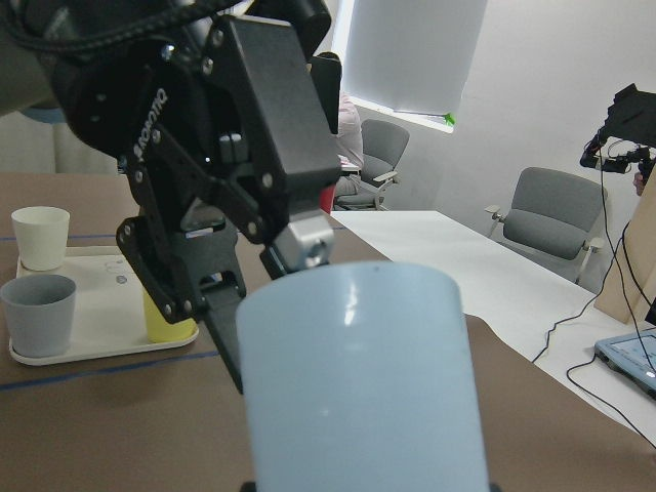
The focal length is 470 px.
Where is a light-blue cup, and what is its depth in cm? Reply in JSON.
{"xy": [359, 373], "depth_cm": 10.5}
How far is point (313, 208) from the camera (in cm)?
18.5
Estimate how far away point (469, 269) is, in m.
1.36
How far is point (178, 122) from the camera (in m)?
0.20
